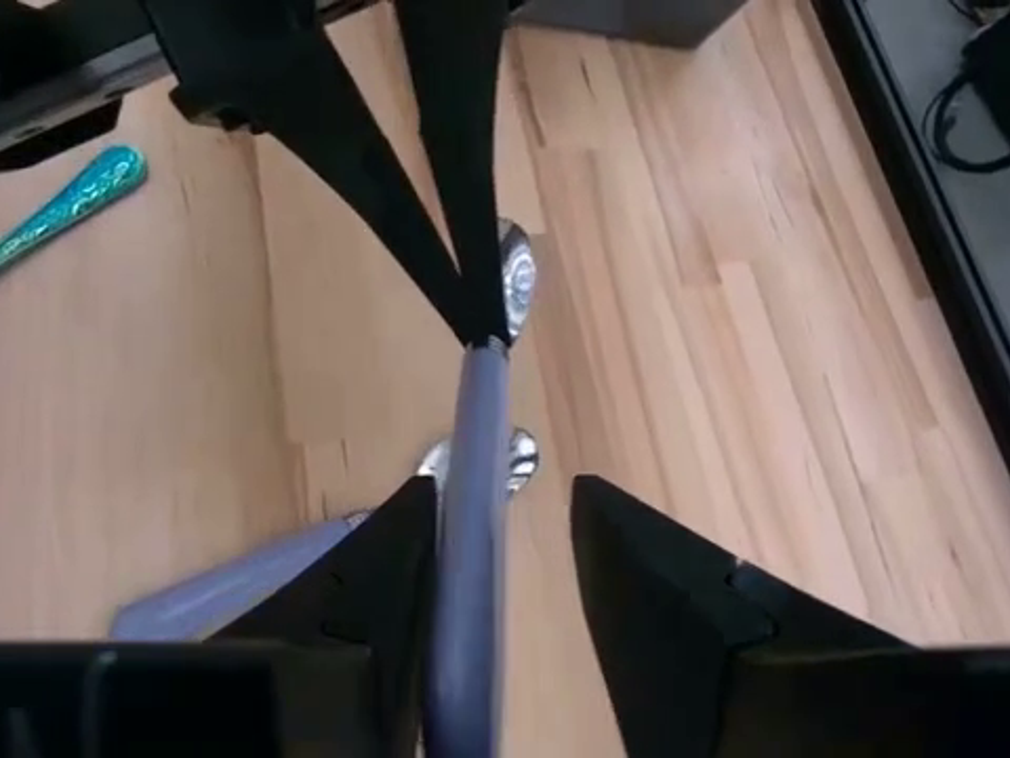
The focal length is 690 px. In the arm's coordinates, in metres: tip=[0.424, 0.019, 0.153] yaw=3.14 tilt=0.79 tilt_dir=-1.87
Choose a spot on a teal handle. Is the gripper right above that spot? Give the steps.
Teal handle: pixel (110, 177)
Going straight down, the gripper lands at: (356, 591)
Offset right in the image ≈ -0.110 m
Offset up in the image ≈ 0.154 m
Image right, in the arm's axes = (cos(yaw), sin(yaw)) = (cos(3.14), sin(3.14)) = (-1.000, 0.002)
Image up, in the arm's axes = (-sin(yaw), cos(yaw)) = (-0.002, -1.000)
Move = offset right · image right + offset up · image up = -0.110 · (-1.000, 0.002) + 0.154 · (-0.002, -1.000) = (0.110, -0.154) m
Goal = tip + move = (0.424, 0.019) + (0.110, -0.154) = (0.534, -0.135) m
Distance to move = √(0.110² + (-0.154)²) = 0.189 m
Lined up (within 0.02 m)? 0.189 ≥ 0.02, so no
